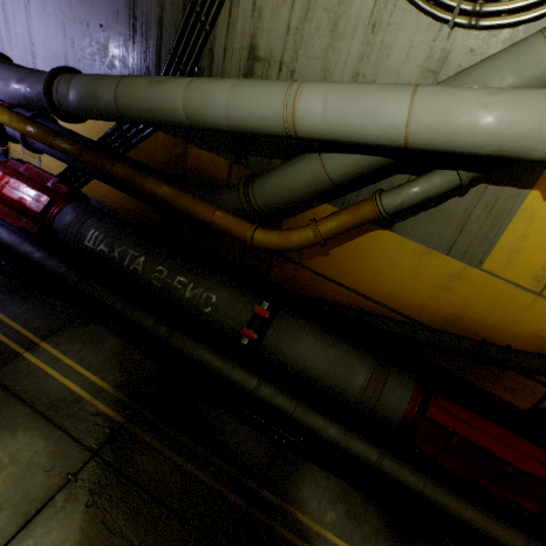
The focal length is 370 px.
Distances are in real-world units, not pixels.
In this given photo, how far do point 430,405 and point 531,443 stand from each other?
1.04 metres

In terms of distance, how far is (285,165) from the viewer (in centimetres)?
403

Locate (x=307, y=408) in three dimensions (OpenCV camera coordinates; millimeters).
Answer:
(402, 1497, 4268)

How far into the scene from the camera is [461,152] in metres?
2.72

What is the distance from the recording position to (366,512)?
385cm

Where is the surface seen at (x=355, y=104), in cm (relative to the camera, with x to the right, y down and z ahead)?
(65, -132, 283)

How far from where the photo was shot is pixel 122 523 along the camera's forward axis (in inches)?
135

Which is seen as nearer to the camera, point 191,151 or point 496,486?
point 496,486

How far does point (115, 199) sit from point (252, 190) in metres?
3.36

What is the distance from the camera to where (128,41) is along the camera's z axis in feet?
16.2

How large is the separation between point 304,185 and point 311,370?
83.3 inches

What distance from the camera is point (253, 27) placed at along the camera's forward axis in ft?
13.4

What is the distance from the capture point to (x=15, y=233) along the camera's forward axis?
556 cm

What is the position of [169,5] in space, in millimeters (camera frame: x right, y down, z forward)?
(-1240, -3240, 4416)

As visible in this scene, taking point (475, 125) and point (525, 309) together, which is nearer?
point (475, 125)

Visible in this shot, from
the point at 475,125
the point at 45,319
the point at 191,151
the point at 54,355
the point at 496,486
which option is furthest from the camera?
the point at 191,151

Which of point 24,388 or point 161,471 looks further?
point 24,388

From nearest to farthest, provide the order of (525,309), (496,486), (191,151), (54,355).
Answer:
(496,486), (525,309), (54,355), (191,151)

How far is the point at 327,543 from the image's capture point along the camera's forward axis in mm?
3590

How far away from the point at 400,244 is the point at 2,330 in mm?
4836

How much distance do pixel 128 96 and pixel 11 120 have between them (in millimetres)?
2407

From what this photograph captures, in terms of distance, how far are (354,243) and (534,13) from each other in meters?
2.81

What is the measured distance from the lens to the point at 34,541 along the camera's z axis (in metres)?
3.23
